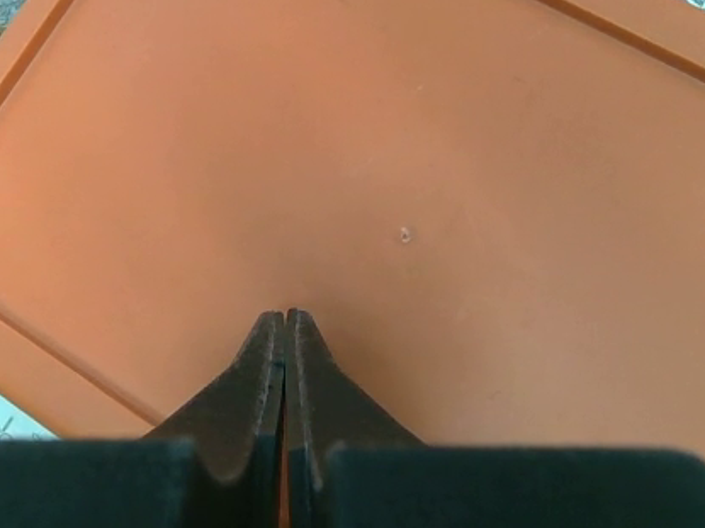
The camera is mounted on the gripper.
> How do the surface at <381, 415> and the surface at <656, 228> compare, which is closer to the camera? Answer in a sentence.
Between the surface at <381, 415> and the surface at <656, 228>, the lens is nearest to the surface at <381, 415>.
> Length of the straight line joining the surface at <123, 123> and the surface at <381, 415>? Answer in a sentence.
From the surface at <123, 123> to the surface at <381, 415> it is 10.8 cm.
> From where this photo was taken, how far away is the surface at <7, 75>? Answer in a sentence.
The scene depth at the surface at <7, 75> is 15.9 cm.
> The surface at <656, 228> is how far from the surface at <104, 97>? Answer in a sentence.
distance from the surface at <104, 97> to the surface at <656, 228> is roughly 13.4 cm
